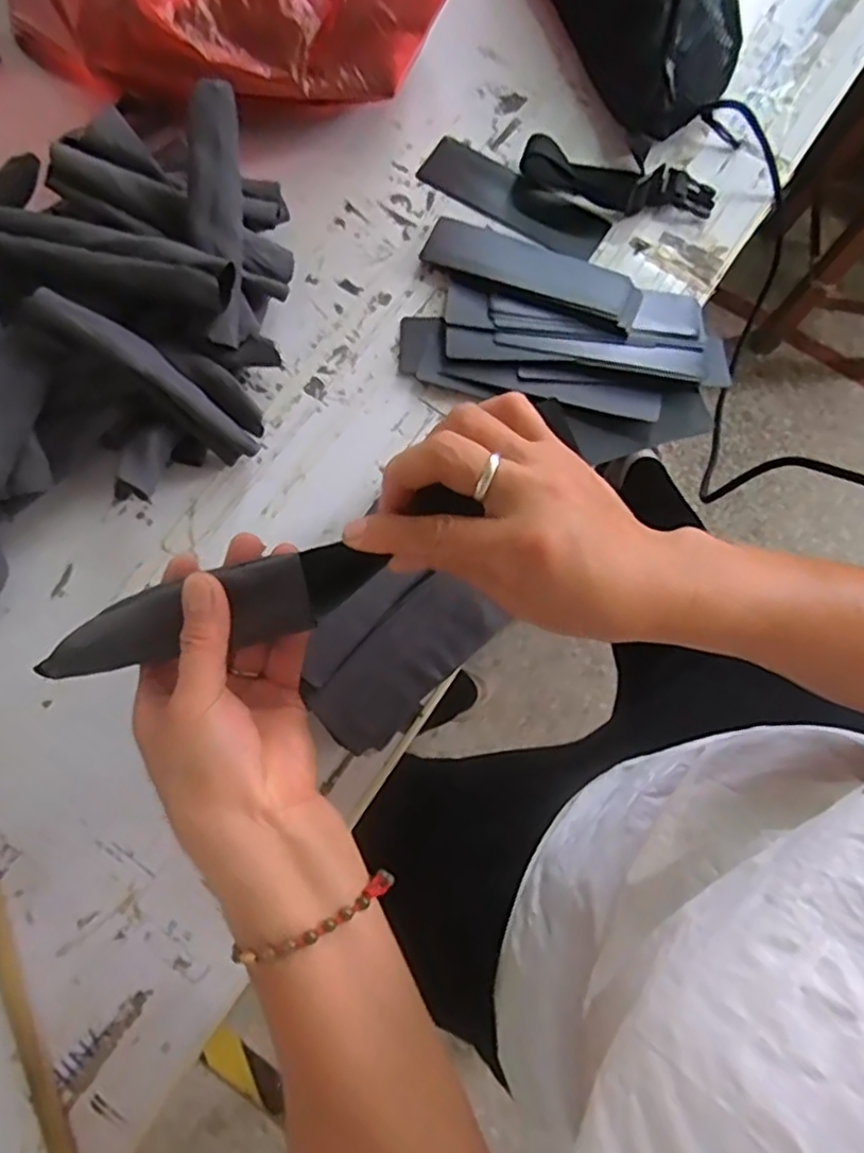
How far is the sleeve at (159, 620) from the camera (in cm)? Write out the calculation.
Edge pixels: (33, 668), (309, 600)
Real size ≈ 13.3 cm
Size in the image = sqrt((309 - 33)^2 + (668 - 600)^2) = 284 px
Focal length ≈ 710 px
Distance from the camera = focal length * real size / size in the image = 710 * 13.3 / 284 = 33.2 cm
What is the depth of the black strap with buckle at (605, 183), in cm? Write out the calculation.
Edge pixels: (521, 159), (713, 207)
Real size ≈ 14.9 cm
Size in the image = sqrt((713 - 521)^2 + (207 - 159)^2) = 198 px
Distance from the camera = focal length * real size / size in the image = 710 * 14.9 / 198 = 53.4 cm
